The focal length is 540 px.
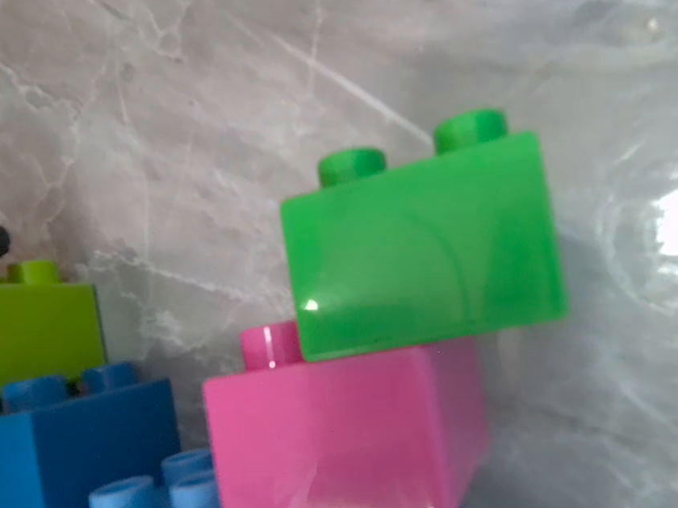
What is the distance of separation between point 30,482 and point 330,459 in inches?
2.05

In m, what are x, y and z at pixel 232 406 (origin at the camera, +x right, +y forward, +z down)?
(-0.014, 0.071, 0.019)

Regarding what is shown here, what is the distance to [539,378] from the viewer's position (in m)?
0.085

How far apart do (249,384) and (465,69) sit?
6.0 cm

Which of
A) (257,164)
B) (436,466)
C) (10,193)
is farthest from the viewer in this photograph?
(10,193)

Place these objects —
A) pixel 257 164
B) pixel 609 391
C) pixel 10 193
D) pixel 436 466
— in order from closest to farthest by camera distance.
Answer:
pixel 436 466, pixel 609 391, pixel 257 164, pixel 10 193

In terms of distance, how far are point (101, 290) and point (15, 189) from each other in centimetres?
3.3

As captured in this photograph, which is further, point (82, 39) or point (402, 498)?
point (82, 39)

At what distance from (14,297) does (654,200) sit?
113mm

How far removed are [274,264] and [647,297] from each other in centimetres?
6.5

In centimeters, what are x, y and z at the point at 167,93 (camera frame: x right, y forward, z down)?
(-3.4, 11.8, -3.0)

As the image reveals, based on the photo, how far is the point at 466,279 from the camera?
0.197ft

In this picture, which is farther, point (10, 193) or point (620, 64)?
point (10, 193)

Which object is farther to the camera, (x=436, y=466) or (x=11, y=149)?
(x=11, y=149)

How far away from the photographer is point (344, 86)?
10.2 centimetres

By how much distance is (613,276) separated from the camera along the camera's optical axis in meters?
0.082

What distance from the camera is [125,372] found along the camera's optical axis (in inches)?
4.44

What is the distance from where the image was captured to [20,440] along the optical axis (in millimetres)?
87

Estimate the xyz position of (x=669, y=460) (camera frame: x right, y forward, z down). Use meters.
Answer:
(0.051, 0.077, 0.029)

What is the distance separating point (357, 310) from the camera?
0.065 metres

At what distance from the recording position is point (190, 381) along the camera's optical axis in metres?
0.113

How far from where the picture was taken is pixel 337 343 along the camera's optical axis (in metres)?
0.066
